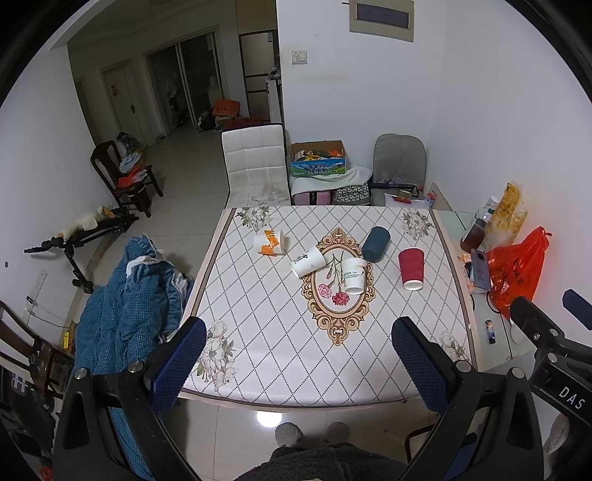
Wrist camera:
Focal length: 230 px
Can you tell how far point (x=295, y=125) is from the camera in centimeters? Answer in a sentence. Relative to the camera, point (x=295, y=125) sits at a depth of 131.8 cm.
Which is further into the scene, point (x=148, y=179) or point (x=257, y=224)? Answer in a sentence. Between point (x=148, y=179) and point (x=257, y=224), the more distant from the lens is point (x=148, y=179).
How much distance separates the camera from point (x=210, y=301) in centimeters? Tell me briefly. The depth at point (x=210, y=301) is 62.9 cm.
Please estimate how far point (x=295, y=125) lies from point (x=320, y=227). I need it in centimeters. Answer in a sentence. Taking depth into account, point (x=295, y=125) and point (x=320, y=227) are 90.6 cm apart.
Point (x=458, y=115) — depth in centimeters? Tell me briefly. From the lens, point (x=458, y=115) is about 82.6 cm away.
